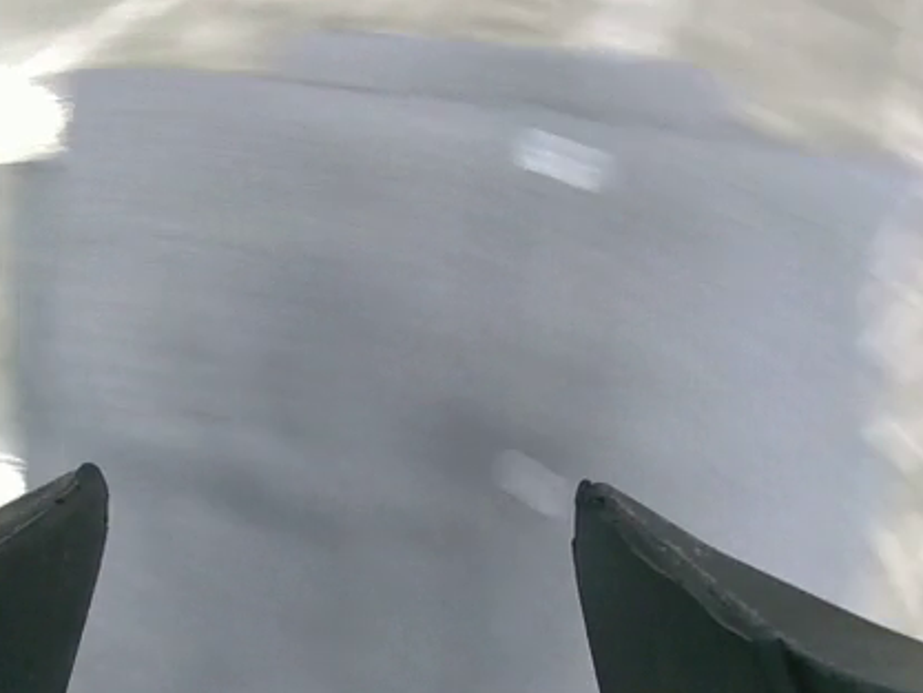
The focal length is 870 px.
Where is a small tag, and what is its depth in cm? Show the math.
Location: (543, 153)
Endpoints: (517, 145), (610, 176)
Apparent size = √((610 − 517)² + (176 − 145)²) = 98 px
Physical size ≈ 3.2 cm
Distance = focal length × physical size / apparent size = 870 × 3.2 / 98 = 28.4 cm
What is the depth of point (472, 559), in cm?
28.2
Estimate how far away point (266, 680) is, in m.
0.272
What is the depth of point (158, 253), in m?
0.245
